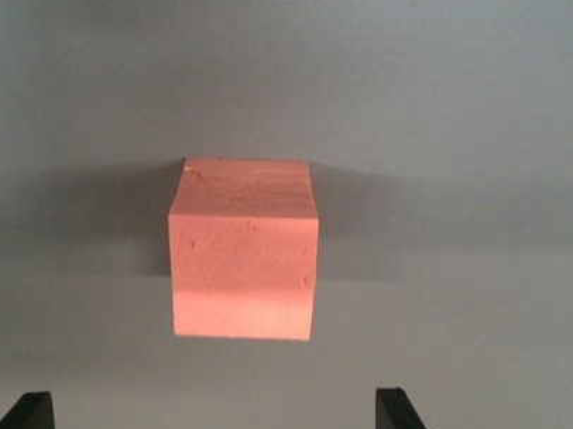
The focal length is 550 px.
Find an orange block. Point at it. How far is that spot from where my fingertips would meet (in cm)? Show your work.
Where the fingertips would meet: at (215, 400), depth ≈ 16.4 cm
Orange block: at (243, 213), depth ≈ 22.3 cm
Forward = object depth - fingertip depth = 22.3 - 16.4 = 5.9 cm
Right of the fingertips ≈ 0.7 cm
Down from the fingertips ≈ -5.5 cm
Straight-line distance = √(forward² + right² + down²) = √(5.9² + 0.7² + (-5.5)²) = 8.1 cm
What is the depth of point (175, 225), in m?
0.222
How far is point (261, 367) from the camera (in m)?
0.335
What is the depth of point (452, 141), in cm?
27.1
